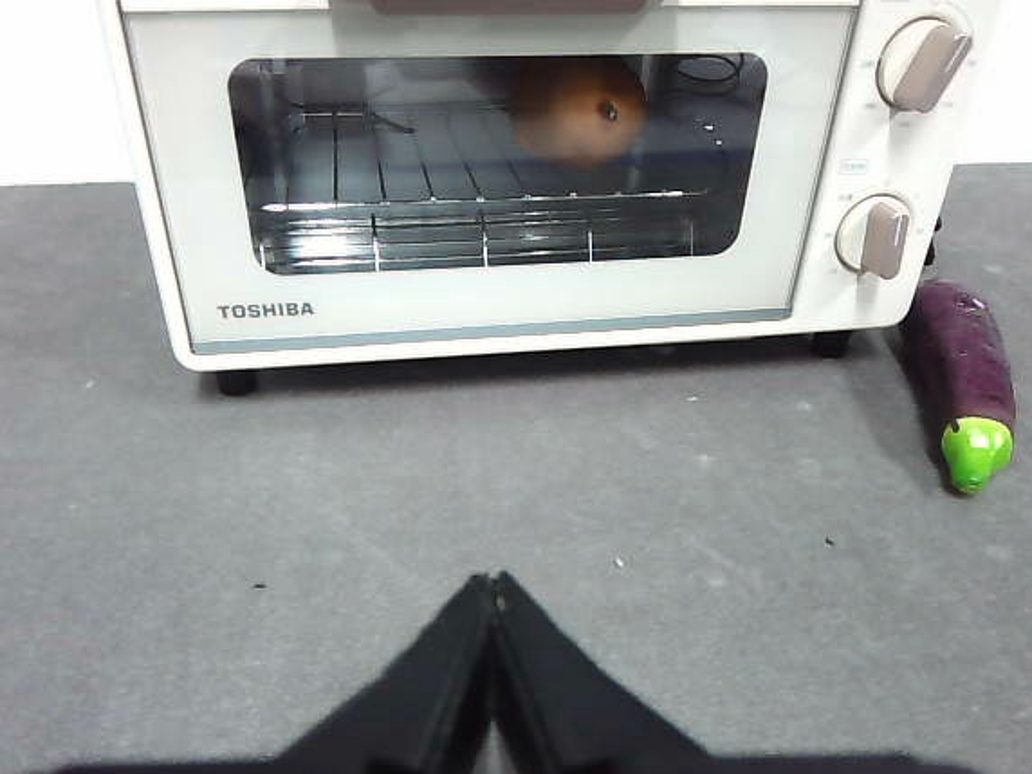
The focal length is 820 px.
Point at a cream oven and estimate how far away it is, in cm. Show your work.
Position in the image: (511, 314)
Edge pixels: (139, 208), (940, 208)
Size in the image = 940 - 139 = 801 px
True size ≈ 35.6 cm
Distance = focal length × true size / size in the image = 820 × 35.6 / 801 = 36.4 cm
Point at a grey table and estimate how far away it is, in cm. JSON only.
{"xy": [168, 540], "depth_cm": 31.9}
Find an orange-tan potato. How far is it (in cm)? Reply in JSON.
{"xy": [578, 109], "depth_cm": 34.2}
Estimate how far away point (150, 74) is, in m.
0.309
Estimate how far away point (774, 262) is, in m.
0.393
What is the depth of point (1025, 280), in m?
0.544
